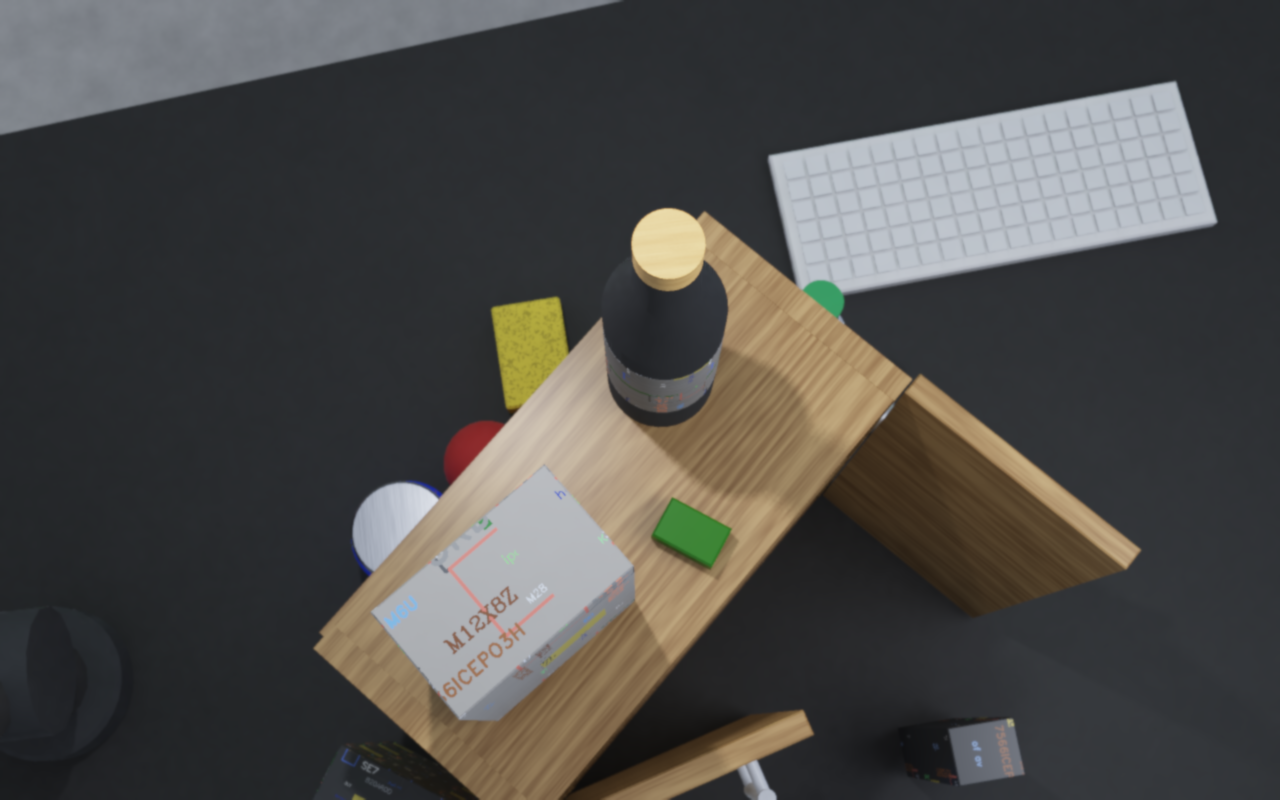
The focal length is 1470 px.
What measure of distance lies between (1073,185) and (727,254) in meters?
0.515

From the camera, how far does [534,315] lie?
3.940 ft

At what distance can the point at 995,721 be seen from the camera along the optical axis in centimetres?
96.9

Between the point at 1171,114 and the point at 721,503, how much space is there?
26.44 inches

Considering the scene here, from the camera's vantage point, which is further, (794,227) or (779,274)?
(794,227)

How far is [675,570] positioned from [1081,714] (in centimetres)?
51.0

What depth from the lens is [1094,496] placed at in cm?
119.6

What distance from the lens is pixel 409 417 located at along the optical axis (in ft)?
3.969

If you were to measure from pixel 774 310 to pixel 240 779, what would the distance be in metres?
0.609

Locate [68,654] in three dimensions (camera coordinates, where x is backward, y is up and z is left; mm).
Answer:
(-1059, -184, 413)

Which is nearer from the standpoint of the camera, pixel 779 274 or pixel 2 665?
pixel 779 274

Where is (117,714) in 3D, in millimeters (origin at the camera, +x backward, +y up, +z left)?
(-1138, -244, 406)

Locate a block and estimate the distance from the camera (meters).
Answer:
(691, 533), 0.790 meters

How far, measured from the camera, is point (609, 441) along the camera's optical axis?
81.7cm

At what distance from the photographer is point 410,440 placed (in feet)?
3.955

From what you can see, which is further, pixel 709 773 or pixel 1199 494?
pixel 1199 494

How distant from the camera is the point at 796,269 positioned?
48.19 inches

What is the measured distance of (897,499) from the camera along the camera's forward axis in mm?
1032
